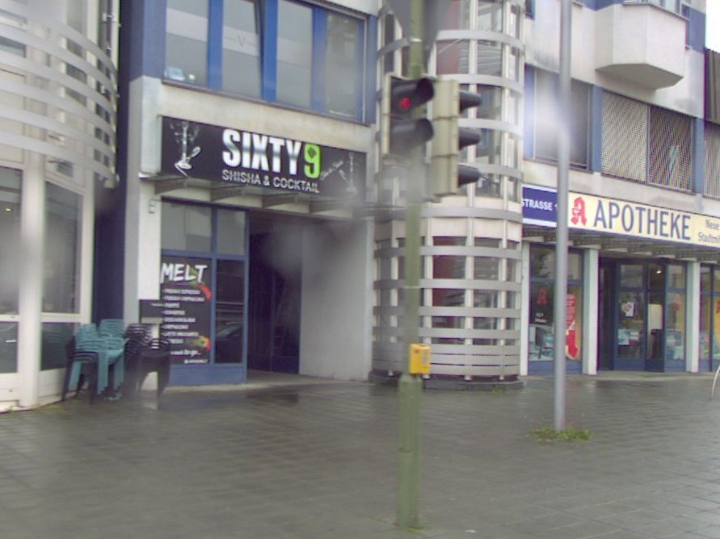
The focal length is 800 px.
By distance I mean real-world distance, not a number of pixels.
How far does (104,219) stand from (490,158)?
26.9ft

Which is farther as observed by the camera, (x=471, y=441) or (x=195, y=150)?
(x=195, y=150)

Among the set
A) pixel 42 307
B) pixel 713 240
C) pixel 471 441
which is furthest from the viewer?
pixel 713 240

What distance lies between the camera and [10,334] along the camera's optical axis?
10031 mm

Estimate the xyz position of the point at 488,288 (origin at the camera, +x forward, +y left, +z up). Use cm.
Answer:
(1529, -227, -34)

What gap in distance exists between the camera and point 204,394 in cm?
1234

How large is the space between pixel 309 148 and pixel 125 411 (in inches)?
254

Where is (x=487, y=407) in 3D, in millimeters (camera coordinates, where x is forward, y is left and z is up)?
(11913, -1775, -1919)

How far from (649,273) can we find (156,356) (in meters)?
16.7

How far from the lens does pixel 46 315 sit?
35.4ft

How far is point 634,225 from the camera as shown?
21943 millimetres

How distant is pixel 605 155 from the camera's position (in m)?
21.5

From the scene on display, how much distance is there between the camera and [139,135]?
1269 cm

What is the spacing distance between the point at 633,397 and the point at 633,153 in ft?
31.4

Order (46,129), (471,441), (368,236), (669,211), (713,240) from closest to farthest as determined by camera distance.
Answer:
1. (471,441)
2. (46,129)
3. (368,236)
4. (669,211)
5. (713,240)

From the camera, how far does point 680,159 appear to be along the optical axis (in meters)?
24.1

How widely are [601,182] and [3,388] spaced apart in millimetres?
15837

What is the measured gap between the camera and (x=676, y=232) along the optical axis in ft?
76.4

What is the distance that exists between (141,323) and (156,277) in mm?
784

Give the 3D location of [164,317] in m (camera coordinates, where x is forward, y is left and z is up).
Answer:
(13.00, 3.24, -0.76)

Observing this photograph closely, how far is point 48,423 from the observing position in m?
9.08

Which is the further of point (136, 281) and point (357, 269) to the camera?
point (357, 269)

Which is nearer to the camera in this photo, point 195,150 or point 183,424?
point 183,424
